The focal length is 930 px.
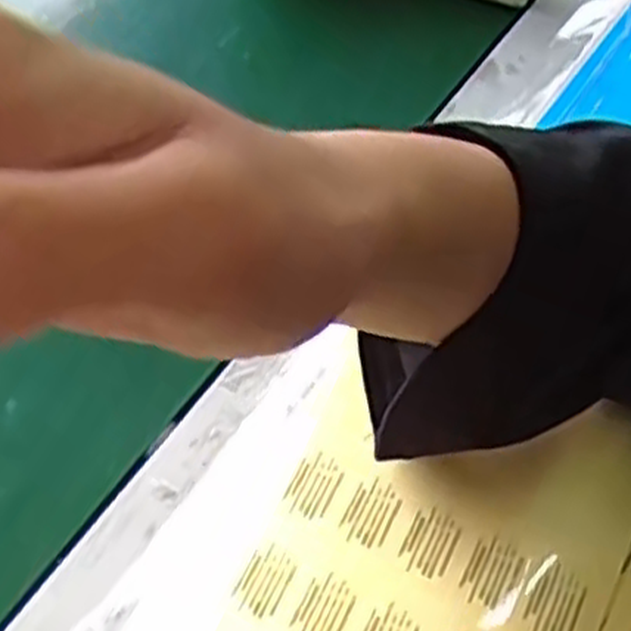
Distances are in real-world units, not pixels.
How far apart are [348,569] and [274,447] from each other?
6.2 centimetres

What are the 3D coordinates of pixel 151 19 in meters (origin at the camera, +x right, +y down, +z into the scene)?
(-0.091, -0.164, 0.508)

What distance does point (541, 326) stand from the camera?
25.6 cm

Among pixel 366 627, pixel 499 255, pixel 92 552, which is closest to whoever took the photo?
pixel 499 255

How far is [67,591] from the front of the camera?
0.361 meters

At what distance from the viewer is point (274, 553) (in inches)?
12.87

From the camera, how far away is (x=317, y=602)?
1.046 ft

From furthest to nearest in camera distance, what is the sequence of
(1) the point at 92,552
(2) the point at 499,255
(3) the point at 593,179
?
(1) the point at 92,552
(3) the point at 593,179
(2) the point at 499,255

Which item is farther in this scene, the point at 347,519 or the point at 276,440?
the point at 276,440

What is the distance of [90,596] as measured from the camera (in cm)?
36.0

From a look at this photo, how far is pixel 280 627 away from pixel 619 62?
1.110ft

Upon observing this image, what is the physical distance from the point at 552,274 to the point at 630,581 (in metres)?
0.137

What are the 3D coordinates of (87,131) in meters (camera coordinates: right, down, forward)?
(-0.032, -0.026, 0.131)

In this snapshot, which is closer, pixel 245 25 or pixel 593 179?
pixel 593 179

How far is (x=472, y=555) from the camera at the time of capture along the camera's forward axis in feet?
1.055

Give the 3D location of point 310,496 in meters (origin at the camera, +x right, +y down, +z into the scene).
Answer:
(-0.002, 0.065, 0.337)

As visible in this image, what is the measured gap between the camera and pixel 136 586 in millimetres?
357

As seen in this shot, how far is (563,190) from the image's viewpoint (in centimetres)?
24.1

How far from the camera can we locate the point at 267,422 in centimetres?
38.3

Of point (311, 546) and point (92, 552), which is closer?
point (311, 546)

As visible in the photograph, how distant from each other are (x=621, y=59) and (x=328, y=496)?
0.291 m

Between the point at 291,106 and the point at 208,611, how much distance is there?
0.305 meters
